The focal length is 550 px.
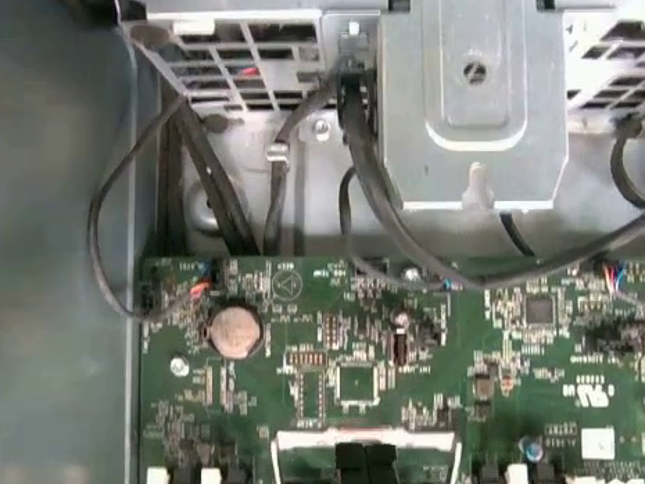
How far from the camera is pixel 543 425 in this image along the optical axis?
216 millimetres

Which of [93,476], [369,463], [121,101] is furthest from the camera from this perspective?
[121,101]

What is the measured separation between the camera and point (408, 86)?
145 mm

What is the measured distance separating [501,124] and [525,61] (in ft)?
0.059

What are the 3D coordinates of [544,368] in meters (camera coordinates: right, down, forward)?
(0.089, 0.051, 0.218)

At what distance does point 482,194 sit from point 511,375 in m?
0.105

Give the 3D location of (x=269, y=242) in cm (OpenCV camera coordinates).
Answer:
(-2.2, 0.0, 23.6)

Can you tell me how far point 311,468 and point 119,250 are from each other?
114 millimetres

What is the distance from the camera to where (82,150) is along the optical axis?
0.184 metres

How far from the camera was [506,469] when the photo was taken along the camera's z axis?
0.201m

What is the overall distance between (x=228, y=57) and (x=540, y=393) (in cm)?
17.2

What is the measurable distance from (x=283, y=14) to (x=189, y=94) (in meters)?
0.075

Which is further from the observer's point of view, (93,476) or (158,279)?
(158,279)

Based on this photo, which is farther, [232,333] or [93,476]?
[232,333]

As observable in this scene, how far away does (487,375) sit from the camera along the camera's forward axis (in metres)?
0.217

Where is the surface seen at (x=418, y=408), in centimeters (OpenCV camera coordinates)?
(3.8, 6.7, 21.9)

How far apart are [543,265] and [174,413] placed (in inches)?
6.25

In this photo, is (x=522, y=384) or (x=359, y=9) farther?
(x=522, y=384)

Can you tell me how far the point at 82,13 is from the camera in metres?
0.173

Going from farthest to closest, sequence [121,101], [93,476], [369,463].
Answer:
[121,101]
[93,476]
[369,463]

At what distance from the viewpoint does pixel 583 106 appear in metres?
0.226

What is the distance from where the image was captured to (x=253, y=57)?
0.180m

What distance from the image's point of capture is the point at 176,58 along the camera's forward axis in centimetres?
18.2
